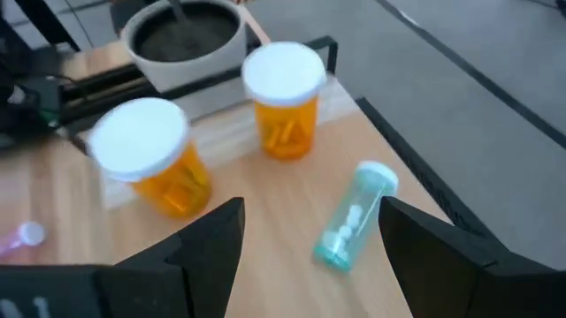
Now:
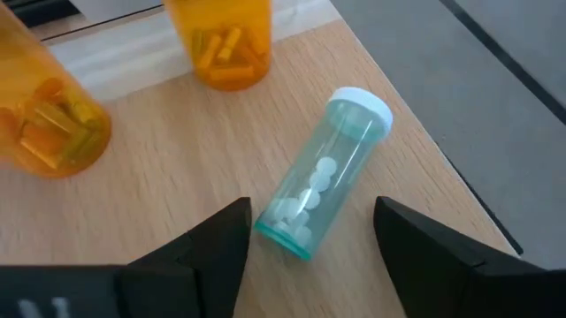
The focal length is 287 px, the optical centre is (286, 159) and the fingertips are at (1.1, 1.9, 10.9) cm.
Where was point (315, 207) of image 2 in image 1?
[349, 238]
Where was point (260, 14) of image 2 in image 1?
[308, 112]
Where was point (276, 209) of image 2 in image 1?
[324, 239]
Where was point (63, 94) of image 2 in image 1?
[189, 166]
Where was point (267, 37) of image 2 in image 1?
[311, 126]
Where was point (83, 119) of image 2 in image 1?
[201, 182]
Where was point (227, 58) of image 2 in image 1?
[286, 140]
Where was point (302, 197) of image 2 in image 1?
[341, 231]
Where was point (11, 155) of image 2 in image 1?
[155, 203]
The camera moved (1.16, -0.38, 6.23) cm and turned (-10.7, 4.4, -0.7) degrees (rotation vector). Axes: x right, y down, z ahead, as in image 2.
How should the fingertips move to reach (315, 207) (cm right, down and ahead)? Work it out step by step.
Same point in image 1: (349, 238)
Lens distortion: small
Corrected for the turn = (349, 238) rotated by (10.7, -4.4, 0.7) degrees = (324, 182)
Shift in y = 182 - 207 = -25 px
Pixels from centre = 182 - 159 = 23 px
Depth = (focal length × move down - pixels from centre × move ahead) / shift = (287 × (-0.38) - 23 × 6.23) / (-25) = (-109.06 - 143.29) / (-25) = -252.35 / (-25) = 10.1 cm
Right of the camera = (x - centre x) × depth / focal length = (315 - 286) × 10.1 / 287 = 1.0 cm
Down from the camera = (y - centre y) × depth / focal length = (207 - 159) × 10.1 / 287 = 1.7 cm
From the fingertips = (right, down, depth) - fingertips = (1.0, 1.7, 10.1) - (1.1, 1.9, 10.9) = (-0.1, -0.2, -0.8) cm
Between the fingers? yes
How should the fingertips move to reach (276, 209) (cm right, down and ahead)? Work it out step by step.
Same point in image 1: (324, 239)
Lens distortion: small
Corrected for the turn = (324, 239) rotated by (10.7, -4.4, 0.7) degrees = (300, 183)
Shift in y = 183 - 209 = -26 px
Pixels from centre = 183 - 159 = 24 px
Depth = (focal length × move down - pixels from centre × move ahead) / shift = (287 × (-0.38) - 24 × 6.23) / (-26) = (-109.06 - 149.52) / (-26) = -258.58 / (-26) = 9.9 cm
Right of the camera = (x - centre x) × depth / focal length = (276 - 286) × 9.9 / 287 = -0.3 cm
Down from the camera = (y - centre y) × depth / focal length = (209 - 159) × 9.9 / 287 = 1.7 cm
From the fingertips = (right, down, depth) - fingertips = (-0.3, 1.7, 9.9) - (1.1, 1.9, 10.9) = (-1.4, -0.2, -1.0) cm
Between the fingers? yes
